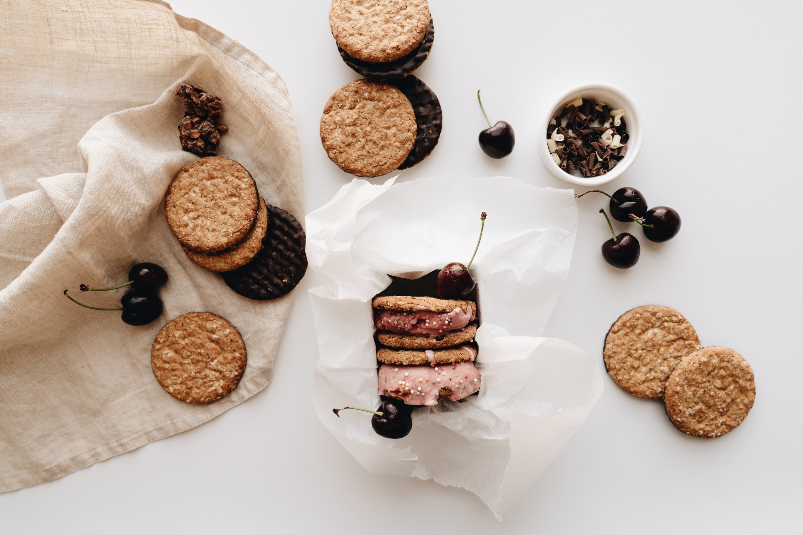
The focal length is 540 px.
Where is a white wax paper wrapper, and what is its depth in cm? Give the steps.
Pixel: (504, 336)
Endpoints: (393, 180), (514, 505)
Size in pixels = sqrt((514 - 393)**2 + (505 - 180)**2) = 347 px
Actual size ~ 23.8 cm
Depth = focal length * actual size / size in pixels = 540 * 23.8 / 347 = 37.0 cm
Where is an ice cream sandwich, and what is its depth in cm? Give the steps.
Pixel: (424, 322)
Endpoints: (373, 319), (476, 323)
Size in pixels = sqrt((476 - 373)**2 + (323 - 319)**2) = 103 px
Actual size ~ 6.5 cm
Depth = focal length * actual size / size in pixels = 540 * 6.5 / 103 = 34.1 cm
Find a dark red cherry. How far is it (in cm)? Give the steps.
Pixel: (133, 306)
Endpoints: (64, 294), (162, 308)
Size in pixels = sqrt((162 - 64)**2 + (308 - 294)**2) = 99 px
Actual size ~ 7.1 cm
Depth = focal length * actual size / size in pixels = 540 * 7.1 / 99 = 38.7 cm
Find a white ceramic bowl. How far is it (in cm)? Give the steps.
Pixel: (613, 103)
Endpoints: (557, 176), (627, 94)
Size in pixels = sqrt((627 - 557)**2 + (176 - 94)**2) = 108 px
Actual size ~ 7.6 cm
Depth = focal length * actual size / size in pixels = 540 * 7.6 / 108 = 38.0 cm
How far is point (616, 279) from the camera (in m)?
0.413
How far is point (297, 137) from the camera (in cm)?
39.7
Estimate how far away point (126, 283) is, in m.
0.386
